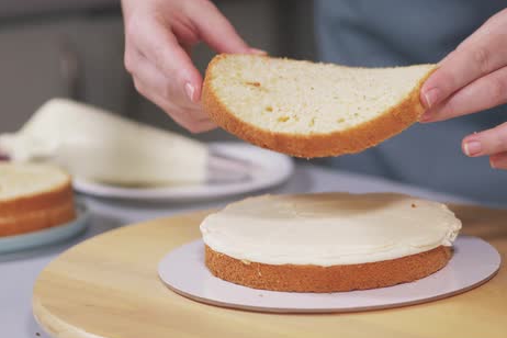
What distance separates the white plate near x=415, y=292 from the camera?
1. 25.4 cm
2. 44.0 cm
3. 76.2 cm
4. 131.8 cm
Answer:
3.
What is the Euclidean distance between the piping bag near x=108, y=149 and the round cake near x=329, y=241?
1. 28.7 cm
2. 42.6 cm
3. 19.4 cm
Answer:
2.
How long is the round cake near x=329, y=241, measured along its longest visible side?
1. 25.9 cm
2. 16.1 cm
3. 41.8 cm
Answer:
2.
wondering how long the white plate near x=415, y=292 is
1. 37.0 cm
2. 20.7 cm
3. 66.1 cm
Answer:
2.
At what distance from the camera does the round cake near x=329, y=241 appear?
1. 24.9 cm
2. 78.1 cm
3. 44.1 cm
Answer:
2.
In this picture, how far from the camera is the piping bag near x=108, y=149?
1. 374.3 cm
2. 208.4 cm
3. 116.0 cm
Answer:
3.
